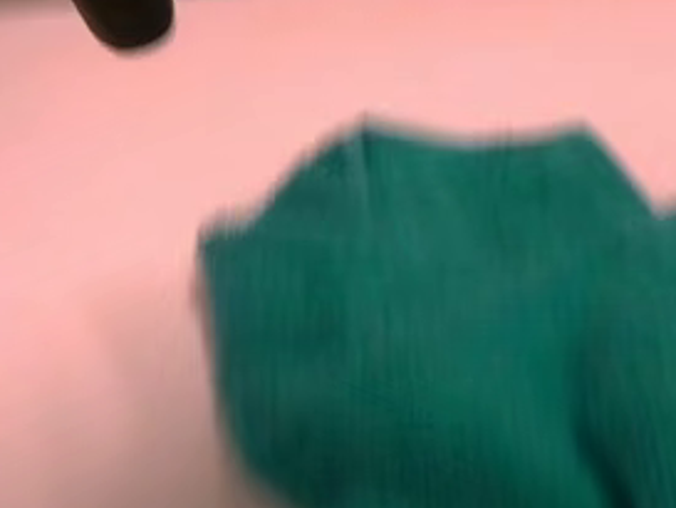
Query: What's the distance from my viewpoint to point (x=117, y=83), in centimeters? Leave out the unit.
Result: 54
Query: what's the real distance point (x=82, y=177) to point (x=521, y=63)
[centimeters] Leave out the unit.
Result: 25
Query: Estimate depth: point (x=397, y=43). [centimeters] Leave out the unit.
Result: 58
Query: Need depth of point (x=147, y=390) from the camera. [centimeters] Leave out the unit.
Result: 30
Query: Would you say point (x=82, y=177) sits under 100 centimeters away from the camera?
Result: yes
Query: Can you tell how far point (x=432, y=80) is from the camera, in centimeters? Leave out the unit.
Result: 52
